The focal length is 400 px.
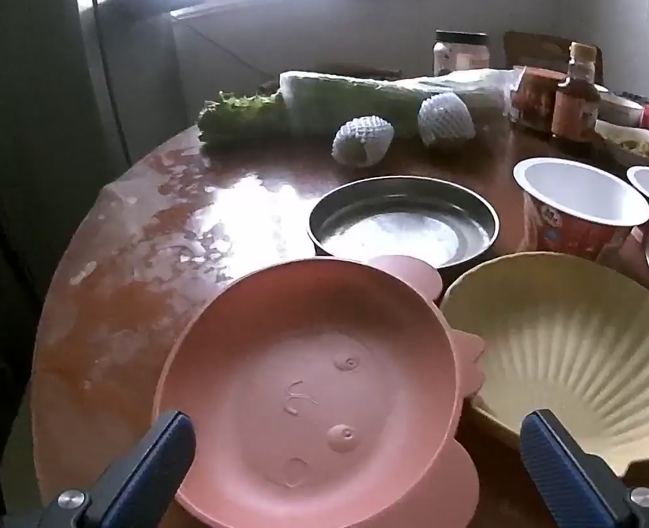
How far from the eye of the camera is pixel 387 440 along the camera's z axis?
0.503 ft

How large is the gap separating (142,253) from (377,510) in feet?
0.925

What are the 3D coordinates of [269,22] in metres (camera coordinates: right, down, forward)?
(-0.214, -0.864, 1.225)

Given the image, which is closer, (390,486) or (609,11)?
(390,486)

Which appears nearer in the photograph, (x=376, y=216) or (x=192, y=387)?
(x=192, y=387)

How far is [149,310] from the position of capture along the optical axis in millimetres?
253

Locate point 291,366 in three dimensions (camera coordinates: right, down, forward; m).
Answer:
(-0.017, 0.052, 0.197)

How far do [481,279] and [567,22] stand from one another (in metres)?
1.652

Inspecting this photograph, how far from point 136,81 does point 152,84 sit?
115 mm

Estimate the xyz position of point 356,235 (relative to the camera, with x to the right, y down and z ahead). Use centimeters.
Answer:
(2.4, -2.2, 30.1)

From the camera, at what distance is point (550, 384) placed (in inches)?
6.71

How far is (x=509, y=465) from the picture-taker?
14.3 centimetres

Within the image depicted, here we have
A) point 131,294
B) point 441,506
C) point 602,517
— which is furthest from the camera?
point 131,294

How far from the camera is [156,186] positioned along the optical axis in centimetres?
43.8

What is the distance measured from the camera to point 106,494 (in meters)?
0.066

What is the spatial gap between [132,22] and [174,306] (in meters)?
1.015

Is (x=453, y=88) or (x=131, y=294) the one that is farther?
(x=453, y=88)

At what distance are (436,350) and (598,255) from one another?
0.509 ft

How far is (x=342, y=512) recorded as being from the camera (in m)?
0.119

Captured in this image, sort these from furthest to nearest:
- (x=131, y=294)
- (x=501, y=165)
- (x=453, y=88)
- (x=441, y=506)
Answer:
(x=453, y=88) > (x=501, y=165) > (x=131, y=294) > (x=441, y=506)

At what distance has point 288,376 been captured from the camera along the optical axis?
0.192 metres

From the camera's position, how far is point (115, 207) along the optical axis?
0.406 meters

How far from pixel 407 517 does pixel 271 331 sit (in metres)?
0.128
